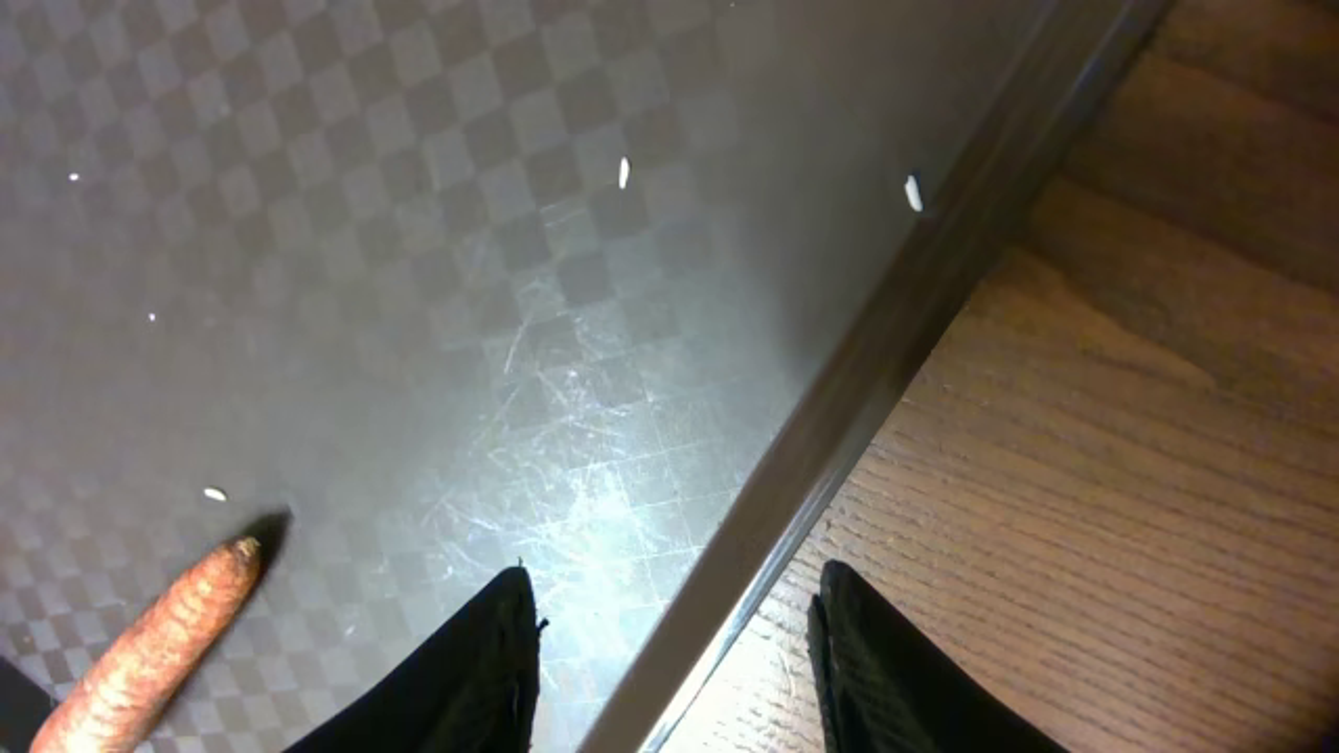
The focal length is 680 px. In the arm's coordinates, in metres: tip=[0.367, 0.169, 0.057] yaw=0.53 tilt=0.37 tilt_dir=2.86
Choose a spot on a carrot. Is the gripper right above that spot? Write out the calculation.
Carrot: at (105, 718)
Spot straight below the gripper: (738, 479)
Error right in the picture ≈ -0.192 m
Error up in the picture ≈ -0.090 m
Picture right, in the arm's axes = (cos(yaw), sin(yaw)) = (cos(0.53), sin(0.53)) = (0.863, 0.506)
Picture up, in the arm's axes = (-sin(yaw), cos(yaw)) = (-0.506, 0.863)
Move = error right · picture right + error up · picture up = -0.192 · (0.863, 0.506) + (-0.090) · (-0.506, 0.863) = (-0.120, -0.175) m
Target = tip + move = (0.367, 0.169) + (-0.120, -0.175) = (0.247, -0.006) m
Distance to move = √((-0.120)² + (-0.175)²) = 0.212 m
Lined up (within 0.02 m)? 0.212 ≥ 0.02, so no
